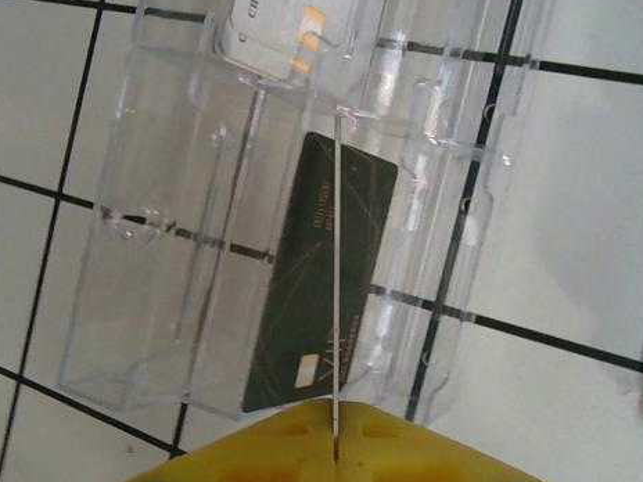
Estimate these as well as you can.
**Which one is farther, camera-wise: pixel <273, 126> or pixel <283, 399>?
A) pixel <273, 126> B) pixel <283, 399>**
A

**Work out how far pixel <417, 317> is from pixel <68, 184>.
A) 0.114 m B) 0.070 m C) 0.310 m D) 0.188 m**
D

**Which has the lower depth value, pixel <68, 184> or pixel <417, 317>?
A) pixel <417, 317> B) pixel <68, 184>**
A

